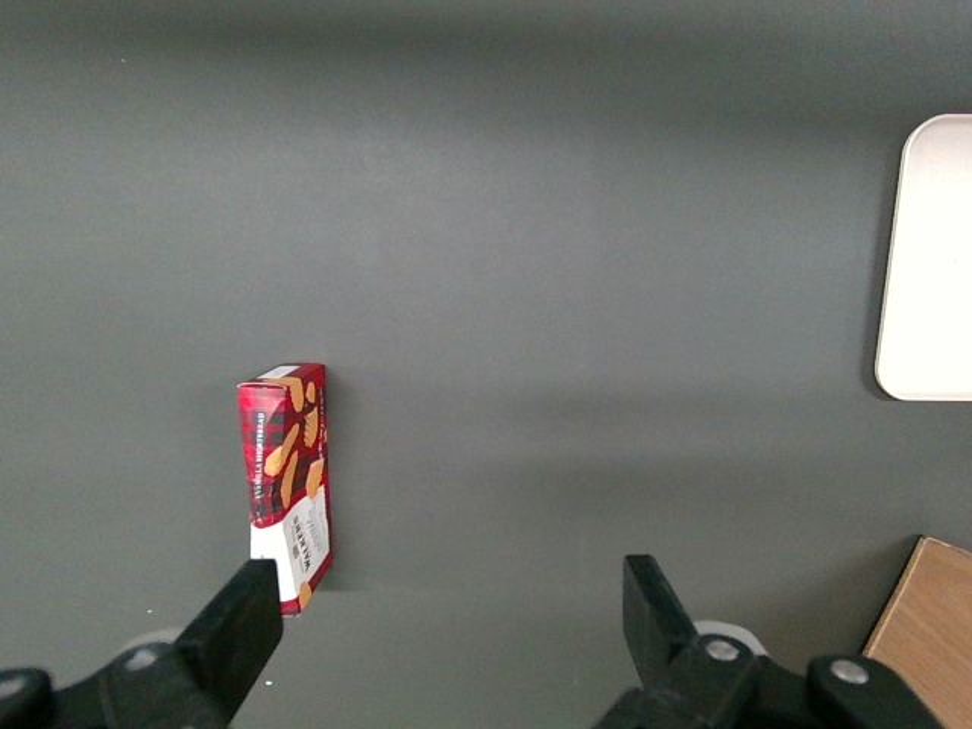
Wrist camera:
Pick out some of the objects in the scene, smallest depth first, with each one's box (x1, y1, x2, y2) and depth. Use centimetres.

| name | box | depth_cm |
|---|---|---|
| red cookie box | [237, 363, 333, 615] | 44.9 |
| brown wooden block | [864, 536, 972, 729] | 53.5 |
| white tray | [875, 114, 972, 401] | 54.4 |

